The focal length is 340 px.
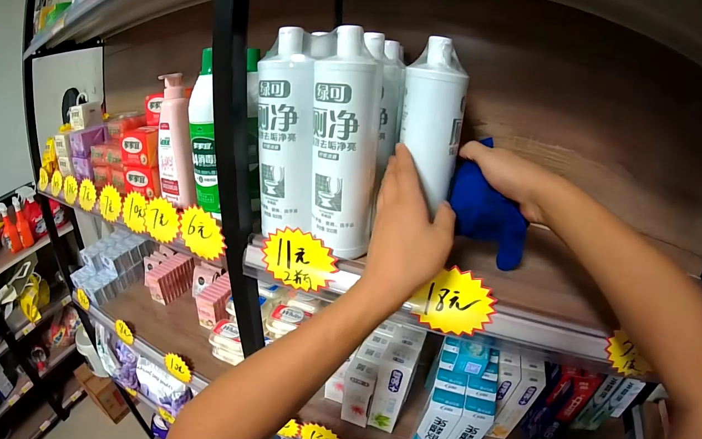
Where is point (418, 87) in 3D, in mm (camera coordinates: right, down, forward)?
(74, -145, 348)

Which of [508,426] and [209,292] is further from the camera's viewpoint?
[209,292]

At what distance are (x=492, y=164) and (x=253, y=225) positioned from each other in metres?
0.312

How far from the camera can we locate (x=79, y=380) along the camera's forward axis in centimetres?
143.2

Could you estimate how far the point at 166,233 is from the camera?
1.594 ft

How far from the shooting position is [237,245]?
0.433 metres

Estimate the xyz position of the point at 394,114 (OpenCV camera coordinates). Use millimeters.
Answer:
(54, -131, 408)

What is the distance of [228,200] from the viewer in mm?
410

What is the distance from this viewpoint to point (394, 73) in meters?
0.387

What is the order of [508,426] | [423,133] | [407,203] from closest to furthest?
[407,203], [423,133], [508,426]

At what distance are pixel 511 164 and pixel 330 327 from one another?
0.234m

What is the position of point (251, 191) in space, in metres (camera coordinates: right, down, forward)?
(-0.132, -0.039, 0.436)

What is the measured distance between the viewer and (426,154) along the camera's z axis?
1.231 ft

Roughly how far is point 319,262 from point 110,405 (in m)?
1.976

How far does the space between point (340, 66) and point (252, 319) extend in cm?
39.1

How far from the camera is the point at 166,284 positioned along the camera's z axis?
2.963 ft

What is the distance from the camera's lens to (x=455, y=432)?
17.25 inches

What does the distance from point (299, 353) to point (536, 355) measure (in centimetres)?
52.6

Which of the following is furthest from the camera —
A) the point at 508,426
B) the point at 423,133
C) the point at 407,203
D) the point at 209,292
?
the point at 209,292

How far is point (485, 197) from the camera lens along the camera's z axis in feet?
1.136

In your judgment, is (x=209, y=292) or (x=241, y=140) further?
(x=209, y=292)

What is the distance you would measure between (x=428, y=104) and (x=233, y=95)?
220 mm
